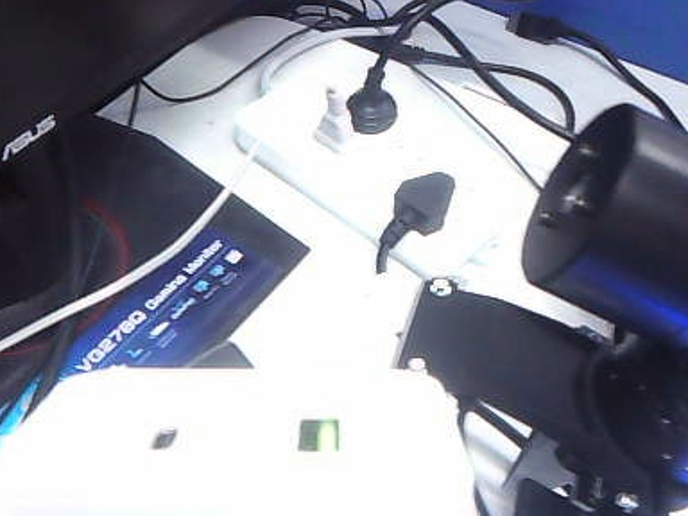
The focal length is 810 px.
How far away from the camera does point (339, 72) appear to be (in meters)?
0.57

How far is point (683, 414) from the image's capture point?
26.8 cm

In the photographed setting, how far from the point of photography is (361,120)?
0.52 m

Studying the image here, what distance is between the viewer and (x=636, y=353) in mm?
286

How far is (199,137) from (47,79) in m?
0.22

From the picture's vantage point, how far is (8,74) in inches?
12.77

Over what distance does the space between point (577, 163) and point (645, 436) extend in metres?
0.10

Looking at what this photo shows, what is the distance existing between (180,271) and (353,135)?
145 mm

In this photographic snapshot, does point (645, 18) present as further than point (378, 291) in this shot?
Yes

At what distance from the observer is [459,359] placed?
11.95 inches

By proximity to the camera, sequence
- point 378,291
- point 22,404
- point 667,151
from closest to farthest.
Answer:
point 667,151, point 22,404, point 378,291

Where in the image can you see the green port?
(318,439)

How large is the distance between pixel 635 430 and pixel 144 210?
32.3 centimetres

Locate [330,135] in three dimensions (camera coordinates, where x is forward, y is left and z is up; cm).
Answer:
(51.6, 0.9, 7.8)

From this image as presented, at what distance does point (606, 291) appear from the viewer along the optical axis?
23.1 centimetres

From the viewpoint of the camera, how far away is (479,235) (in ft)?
1.59

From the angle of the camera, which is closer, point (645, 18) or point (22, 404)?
point (22, 404)

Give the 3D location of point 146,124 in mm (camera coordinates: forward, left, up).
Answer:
(570, 139, 94)
